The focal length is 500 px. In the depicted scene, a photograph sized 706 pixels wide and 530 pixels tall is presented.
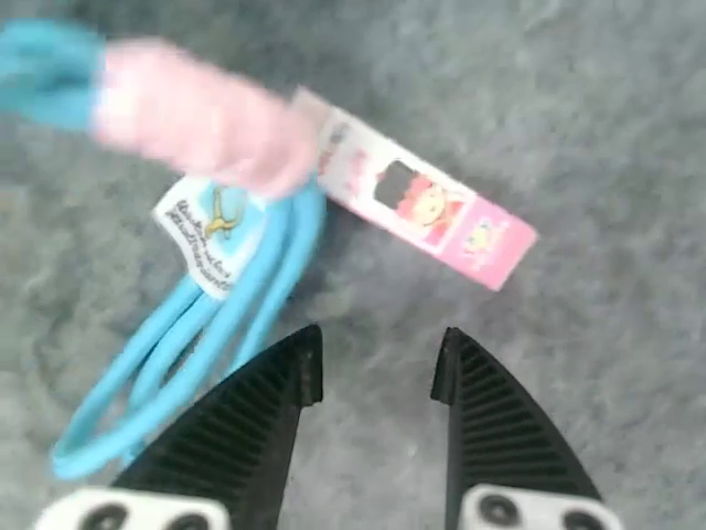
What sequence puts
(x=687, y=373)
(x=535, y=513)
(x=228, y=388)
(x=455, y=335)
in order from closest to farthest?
(x=535, y=513) → (x=228, y=388) → (x=455, y=335) → (x=687, y=373)

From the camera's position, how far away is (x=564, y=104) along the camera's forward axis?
11.8 centimetres

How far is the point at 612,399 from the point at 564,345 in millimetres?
24

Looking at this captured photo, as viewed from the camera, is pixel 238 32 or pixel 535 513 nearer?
pixel 535 513

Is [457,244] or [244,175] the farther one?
[457,244]

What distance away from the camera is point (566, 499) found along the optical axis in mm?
77

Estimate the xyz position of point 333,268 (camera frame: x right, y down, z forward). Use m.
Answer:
(-0.008, 0.001, 0.124)

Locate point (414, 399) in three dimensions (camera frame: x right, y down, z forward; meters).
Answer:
(0.014, 0.037, 0.137)

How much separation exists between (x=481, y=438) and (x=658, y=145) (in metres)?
0.09

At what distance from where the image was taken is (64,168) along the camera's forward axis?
11.1cm

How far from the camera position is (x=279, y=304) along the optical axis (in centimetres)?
11.4

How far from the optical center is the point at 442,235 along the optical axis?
0.12 metres

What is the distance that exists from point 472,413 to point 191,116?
0.07 m

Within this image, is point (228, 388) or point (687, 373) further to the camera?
point (687, 373)

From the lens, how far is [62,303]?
0.395 feet

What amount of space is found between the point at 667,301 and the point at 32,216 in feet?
0.53

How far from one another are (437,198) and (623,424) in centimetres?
9.1

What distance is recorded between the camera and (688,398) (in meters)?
0.14

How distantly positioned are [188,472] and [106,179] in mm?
68

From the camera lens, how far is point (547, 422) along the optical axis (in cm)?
9.5

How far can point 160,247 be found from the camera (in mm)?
119

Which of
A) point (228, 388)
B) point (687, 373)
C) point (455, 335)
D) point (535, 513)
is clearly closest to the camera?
point (535, 513)

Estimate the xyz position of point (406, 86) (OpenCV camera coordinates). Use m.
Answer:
(0.010, -0.041, 0.113)
